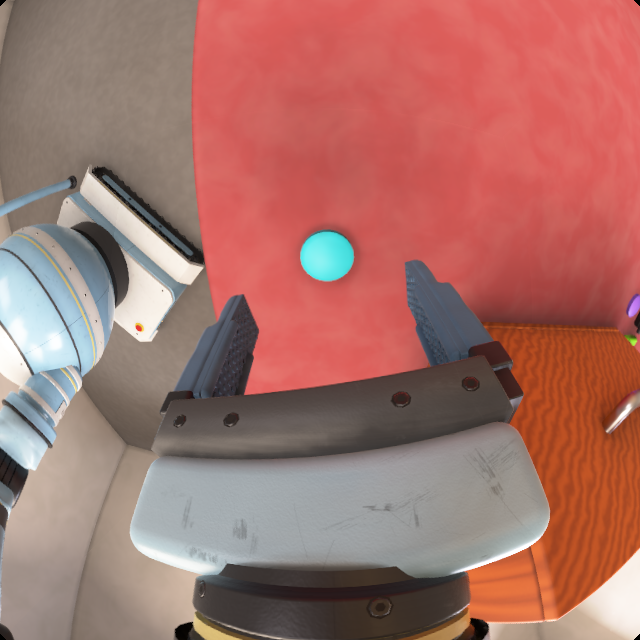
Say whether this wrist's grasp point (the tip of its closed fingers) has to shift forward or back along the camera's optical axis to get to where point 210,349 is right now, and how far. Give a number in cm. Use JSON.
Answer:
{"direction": "back", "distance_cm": 4.2}

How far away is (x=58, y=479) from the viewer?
1.099 metres

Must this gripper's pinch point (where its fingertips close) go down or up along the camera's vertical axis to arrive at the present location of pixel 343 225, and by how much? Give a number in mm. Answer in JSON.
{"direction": "up", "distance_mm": 64}

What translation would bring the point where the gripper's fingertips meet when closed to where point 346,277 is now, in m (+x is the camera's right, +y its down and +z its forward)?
(0.019, -0.025, 0.083)

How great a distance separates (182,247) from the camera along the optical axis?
91.4cm

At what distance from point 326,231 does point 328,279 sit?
0.042m

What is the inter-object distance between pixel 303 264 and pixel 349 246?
41 millimetres

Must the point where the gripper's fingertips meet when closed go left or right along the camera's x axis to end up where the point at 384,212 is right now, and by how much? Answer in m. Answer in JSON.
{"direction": "right", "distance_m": 0.048}

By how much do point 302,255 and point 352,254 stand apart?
41mm

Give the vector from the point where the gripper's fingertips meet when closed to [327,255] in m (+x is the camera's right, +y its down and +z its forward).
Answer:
(0.002, -0.040, 0.061)

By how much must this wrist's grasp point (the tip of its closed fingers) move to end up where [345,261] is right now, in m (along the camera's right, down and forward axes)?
(0.017, -0.035, 0.064)

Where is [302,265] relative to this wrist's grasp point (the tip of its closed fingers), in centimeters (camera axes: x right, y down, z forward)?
(-1.9, -3.3, 6.9)

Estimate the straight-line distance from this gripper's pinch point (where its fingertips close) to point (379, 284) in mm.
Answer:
102

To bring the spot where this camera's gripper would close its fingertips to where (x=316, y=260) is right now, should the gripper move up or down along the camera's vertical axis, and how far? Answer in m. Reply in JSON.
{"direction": "up", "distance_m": 0.036}

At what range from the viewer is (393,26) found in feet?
0.358

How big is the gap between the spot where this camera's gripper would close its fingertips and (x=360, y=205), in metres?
0.095

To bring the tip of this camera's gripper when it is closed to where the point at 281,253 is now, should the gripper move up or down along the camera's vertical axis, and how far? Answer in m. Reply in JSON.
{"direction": "up", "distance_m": 0.044}

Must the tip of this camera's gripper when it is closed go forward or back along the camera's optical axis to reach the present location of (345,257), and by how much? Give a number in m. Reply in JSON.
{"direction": "forward", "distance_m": 0.062}

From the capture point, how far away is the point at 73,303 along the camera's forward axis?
48.8 centimetres

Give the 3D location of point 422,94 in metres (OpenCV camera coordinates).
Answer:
(0.077, -0.170, 0.143)
